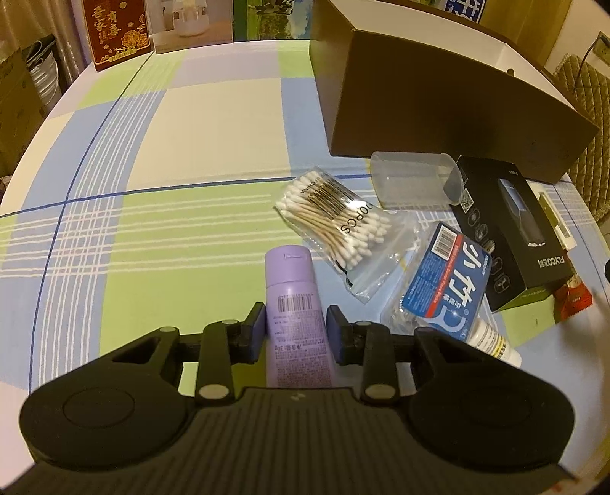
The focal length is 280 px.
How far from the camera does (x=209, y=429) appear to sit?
0.153 feet

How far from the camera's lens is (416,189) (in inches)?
8.48

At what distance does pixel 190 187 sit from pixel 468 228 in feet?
0.761

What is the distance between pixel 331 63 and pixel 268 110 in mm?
88

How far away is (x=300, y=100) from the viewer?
0.952ft

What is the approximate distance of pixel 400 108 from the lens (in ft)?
0.643

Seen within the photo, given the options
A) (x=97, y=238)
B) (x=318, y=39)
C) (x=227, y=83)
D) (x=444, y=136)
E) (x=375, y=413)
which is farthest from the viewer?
(x=227, y=83)

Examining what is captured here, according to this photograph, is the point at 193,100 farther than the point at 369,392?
Yes

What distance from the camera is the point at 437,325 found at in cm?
14.1

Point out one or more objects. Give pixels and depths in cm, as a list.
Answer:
- lilac tube (293, 316): 13.4 cm

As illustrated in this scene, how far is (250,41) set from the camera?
38.4 cm

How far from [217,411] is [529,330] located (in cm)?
24.3

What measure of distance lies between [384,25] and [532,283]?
0.388 metres

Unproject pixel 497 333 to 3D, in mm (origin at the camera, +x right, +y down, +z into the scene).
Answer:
(128, 59, 142)

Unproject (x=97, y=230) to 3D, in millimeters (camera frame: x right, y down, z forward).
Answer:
(-164, -9, 191)

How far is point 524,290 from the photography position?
143mm

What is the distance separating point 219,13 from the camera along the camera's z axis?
0.325m

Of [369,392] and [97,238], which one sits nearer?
[369,392]
